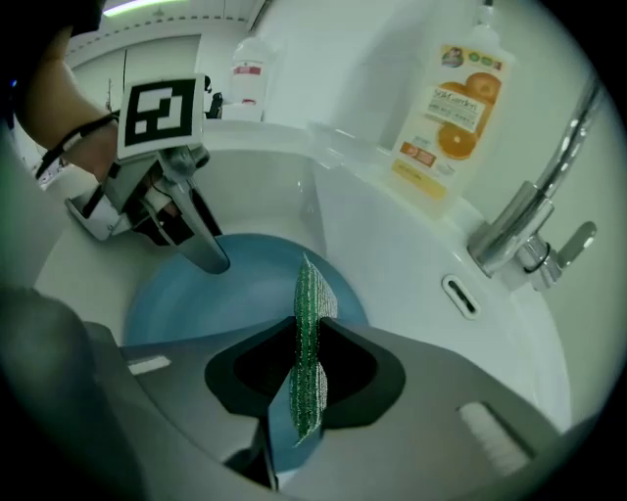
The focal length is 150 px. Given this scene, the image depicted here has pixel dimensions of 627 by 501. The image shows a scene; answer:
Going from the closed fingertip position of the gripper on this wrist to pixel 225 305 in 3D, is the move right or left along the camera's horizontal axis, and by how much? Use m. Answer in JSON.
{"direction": "left", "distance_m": 0.093}

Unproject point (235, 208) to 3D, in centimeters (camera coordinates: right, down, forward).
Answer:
(-12.4, -6.2, 21.7)

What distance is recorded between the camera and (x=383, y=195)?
16.1 centimetres

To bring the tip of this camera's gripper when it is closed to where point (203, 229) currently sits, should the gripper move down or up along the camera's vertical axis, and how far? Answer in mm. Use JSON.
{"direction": "up", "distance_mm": 70}

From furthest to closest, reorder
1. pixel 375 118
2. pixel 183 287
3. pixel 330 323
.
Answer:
pixel 375 118 > pixel 183 287 > pixel 330 323

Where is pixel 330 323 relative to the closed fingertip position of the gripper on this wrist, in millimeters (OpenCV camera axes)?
(19, -1, -12)

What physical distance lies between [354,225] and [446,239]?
0.110 metres

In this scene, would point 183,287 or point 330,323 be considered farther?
point 183,287

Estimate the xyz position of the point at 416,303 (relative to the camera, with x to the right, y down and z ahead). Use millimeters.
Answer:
(108, 59, 131)

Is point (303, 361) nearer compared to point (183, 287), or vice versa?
point (303, 361)

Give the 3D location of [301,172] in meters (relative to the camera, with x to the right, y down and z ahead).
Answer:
(-0.021, -0.130, 0.239)

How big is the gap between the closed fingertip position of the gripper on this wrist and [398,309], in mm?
110

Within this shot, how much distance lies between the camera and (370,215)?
174mm

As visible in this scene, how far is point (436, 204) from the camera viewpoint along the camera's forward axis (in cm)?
12.4

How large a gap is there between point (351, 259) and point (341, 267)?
20mm

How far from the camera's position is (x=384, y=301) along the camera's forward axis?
0.158 m

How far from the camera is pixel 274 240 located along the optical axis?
0.192 metres

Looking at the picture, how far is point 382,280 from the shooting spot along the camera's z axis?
0.162 m

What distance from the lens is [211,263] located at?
13.3cm

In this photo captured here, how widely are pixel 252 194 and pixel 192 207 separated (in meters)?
0.126

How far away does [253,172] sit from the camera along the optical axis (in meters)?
0.206

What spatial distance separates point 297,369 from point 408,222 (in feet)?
0.569

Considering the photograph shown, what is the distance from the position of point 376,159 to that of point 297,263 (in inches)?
8.22

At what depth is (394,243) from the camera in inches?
6.06

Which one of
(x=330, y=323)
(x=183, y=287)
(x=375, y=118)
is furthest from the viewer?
(x=375, y=118)

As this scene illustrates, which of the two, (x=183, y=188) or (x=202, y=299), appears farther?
(x=202, y=299)

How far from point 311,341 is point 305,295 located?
0.036m
